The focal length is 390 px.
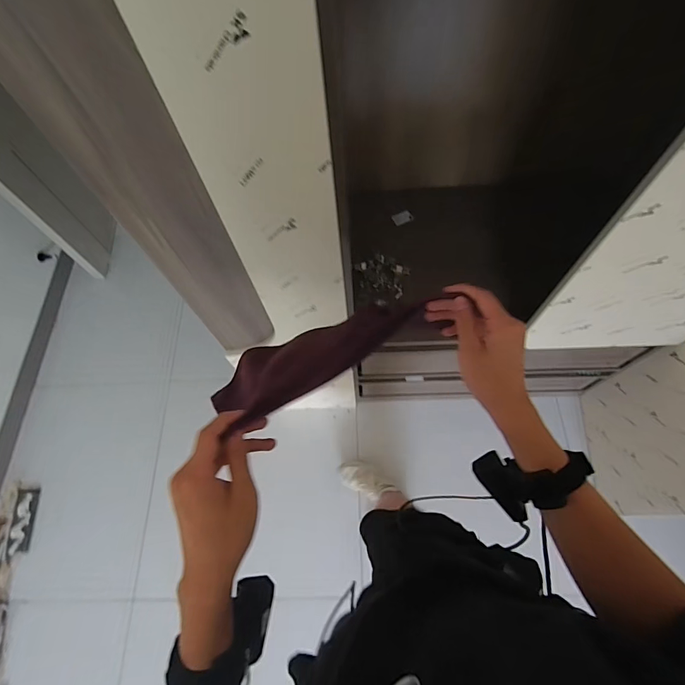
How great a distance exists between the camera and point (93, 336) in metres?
1.86

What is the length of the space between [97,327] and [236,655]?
192.7 centimetres

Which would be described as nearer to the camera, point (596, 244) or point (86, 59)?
point (86, 59)

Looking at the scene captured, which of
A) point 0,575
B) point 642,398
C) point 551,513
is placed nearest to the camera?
point 551,513

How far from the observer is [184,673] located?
299 millimetres

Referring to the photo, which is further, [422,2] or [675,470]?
[675,470]

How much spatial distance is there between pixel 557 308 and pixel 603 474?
2.693 ft

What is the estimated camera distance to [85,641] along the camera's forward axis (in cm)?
152.4

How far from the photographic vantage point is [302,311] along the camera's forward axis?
0.86 metres

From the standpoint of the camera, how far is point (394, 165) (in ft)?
3.81

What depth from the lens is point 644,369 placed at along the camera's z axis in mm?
1169

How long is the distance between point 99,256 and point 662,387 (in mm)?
2205

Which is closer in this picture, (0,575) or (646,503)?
(646,503)

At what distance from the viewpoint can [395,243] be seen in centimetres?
127.1

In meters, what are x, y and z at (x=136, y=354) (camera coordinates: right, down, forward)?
(-1.059, 0.063, 2.032)

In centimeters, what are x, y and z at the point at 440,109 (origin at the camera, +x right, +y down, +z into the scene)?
(25.6, -60.7, 102.8)

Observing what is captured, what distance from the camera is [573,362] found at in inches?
46.43

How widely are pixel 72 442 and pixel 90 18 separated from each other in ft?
5.94

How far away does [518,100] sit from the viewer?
0.92 meters

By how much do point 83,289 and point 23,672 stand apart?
144.6cm

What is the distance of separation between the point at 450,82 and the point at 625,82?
1.344 ft

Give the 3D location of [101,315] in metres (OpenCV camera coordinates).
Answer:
(-1.160, -0.132, 1.898)

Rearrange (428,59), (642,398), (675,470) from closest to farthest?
(428,59) < (675,470) < (642,398)
